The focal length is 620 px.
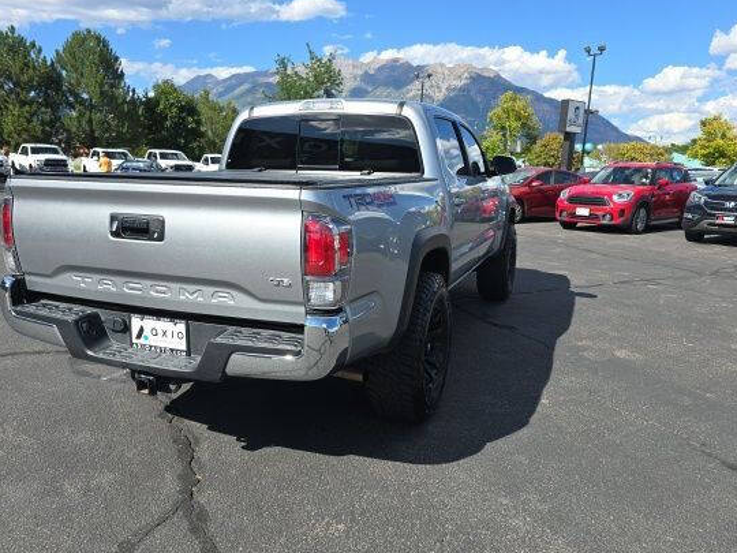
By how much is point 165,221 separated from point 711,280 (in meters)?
8.48

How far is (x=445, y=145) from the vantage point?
477cm

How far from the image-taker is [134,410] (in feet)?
12.7

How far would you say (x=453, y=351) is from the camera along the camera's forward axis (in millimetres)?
5200

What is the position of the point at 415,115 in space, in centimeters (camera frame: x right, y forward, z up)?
(33, 444, 113)

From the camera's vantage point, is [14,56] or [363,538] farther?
[14,56]

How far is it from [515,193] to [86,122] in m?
40.4

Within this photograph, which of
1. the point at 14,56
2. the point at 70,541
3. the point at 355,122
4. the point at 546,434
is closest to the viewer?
the point at 70,541

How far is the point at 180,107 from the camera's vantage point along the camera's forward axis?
179ft

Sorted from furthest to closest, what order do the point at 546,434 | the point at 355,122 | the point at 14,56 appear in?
the point at 14,56
the point at 355,122
the point at 546,434

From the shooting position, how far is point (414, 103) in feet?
14.9

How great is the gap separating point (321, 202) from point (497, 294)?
4761 mm

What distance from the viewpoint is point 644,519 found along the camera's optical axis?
2.84 meters

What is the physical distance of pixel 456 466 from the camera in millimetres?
3272

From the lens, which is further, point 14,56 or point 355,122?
point 14,56

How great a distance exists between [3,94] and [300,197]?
49.7 m

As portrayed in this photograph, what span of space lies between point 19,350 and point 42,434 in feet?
5.83

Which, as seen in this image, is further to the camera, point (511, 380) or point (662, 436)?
point (511, 380)

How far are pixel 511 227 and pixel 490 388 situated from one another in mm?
2940

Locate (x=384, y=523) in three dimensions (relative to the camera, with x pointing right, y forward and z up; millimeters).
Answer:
(69, 2743, -1094)

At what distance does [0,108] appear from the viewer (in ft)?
143

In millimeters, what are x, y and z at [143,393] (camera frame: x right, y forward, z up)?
(-1506, 4125, -787)

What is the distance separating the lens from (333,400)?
4.09 meters
